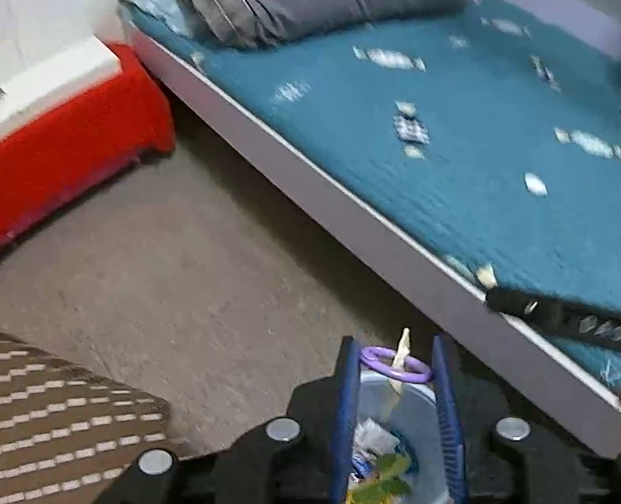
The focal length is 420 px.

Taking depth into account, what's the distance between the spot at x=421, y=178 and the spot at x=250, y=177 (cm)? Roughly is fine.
about 72cm
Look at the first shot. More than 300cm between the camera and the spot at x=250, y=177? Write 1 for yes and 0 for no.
0
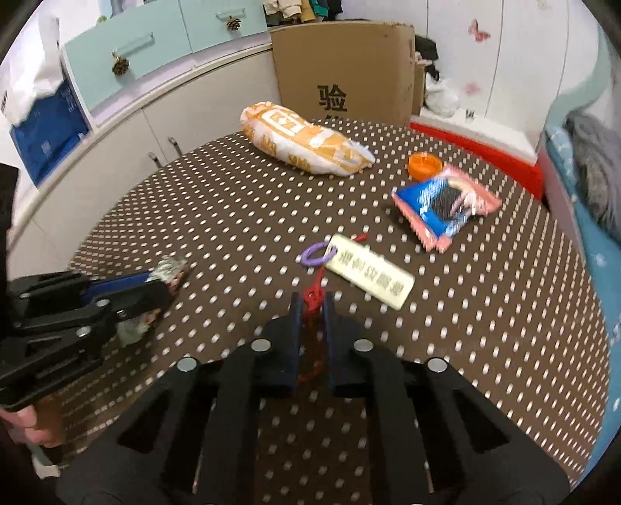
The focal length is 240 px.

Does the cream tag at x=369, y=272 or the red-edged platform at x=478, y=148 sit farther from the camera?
the red-edged platform
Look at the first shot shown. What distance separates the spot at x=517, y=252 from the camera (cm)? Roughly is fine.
about 55cm
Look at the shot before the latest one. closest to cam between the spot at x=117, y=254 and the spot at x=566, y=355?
the spot at x=566, y=355
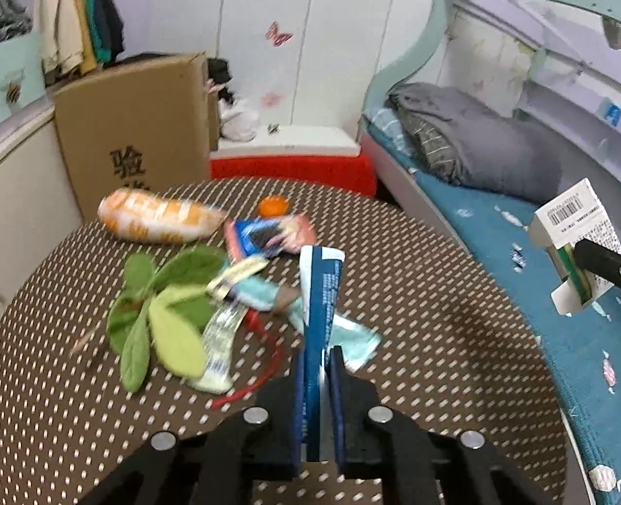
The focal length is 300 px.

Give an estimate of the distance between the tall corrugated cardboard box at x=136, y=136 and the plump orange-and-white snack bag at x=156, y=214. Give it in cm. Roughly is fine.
about 63cm
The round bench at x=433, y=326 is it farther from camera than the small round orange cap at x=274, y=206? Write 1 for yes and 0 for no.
0
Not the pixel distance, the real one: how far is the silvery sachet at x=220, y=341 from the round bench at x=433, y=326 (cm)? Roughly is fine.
about 18cm
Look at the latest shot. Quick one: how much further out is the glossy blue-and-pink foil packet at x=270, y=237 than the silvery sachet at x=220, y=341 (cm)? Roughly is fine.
about 8cm
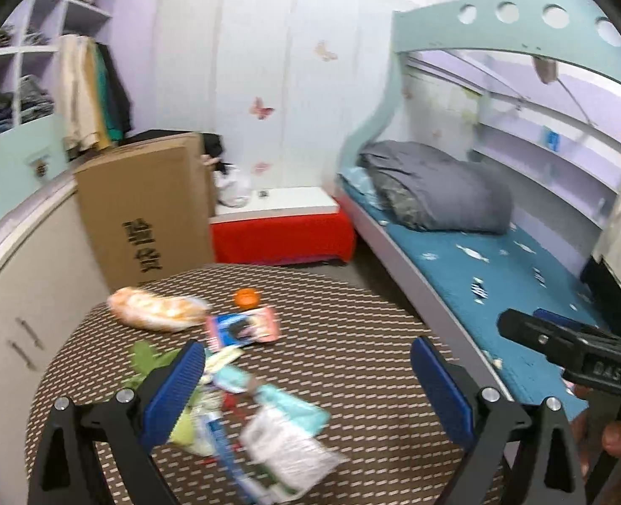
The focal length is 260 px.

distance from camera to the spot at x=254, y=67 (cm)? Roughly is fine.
about 112cm
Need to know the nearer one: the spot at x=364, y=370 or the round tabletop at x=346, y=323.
the spot at x=364, y=370
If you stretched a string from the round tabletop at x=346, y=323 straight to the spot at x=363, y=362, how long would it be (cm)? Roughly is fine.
about 6cm
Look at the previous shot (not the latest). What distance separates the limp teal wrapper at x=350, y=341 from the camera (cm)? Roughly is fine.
about 21cm
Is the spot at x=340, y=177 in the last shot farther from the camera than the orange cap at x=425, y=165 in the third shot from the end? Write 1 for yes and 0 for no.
1
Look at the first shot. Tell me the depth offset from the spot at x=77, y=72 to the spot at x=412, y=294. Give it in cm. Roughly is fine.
about -30cm
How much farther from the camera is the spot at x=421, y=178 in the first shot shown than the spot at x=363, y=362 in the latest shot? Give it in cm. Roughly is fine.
38cm
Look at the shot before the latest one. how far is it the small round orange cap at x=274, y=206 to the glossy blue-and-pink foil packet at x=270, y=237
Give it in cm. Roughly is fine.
about 6cm
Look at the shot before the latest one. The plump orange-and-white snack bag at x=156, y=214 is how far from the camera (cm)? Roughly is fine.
about 26cm
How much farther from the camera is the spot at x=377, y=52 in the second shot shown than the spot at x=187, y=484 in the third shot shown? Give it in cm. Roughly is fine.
46cm
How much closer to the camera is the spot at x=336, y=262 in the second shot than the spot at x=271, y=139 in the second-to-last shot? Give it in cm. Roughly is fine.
116cm
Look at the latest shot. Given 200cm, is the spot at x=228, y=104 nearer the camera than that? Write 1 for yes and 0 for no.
1
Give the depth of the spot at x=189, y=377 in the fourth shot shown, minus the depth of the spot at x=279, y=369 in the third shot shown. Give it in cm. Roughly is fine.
-11cm
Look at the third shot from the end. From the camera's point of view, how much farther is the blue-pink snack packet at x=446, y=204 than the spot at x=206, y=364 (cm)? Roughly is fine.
about 7cm
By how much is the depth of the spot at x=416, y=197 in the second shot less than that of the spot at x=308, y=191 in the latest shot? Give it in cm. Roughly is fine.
140cm
